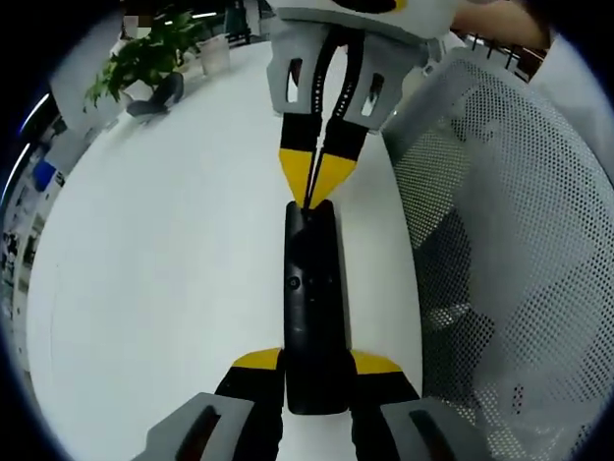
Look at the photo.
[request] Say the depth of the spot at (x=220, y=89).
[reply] Around 0.372m
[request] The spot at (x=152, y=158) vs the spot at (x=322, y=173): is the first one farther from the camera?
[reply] Yes
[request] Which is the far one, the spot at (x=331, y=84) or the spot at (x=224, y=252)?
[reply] The spot at (x=331, y=84)
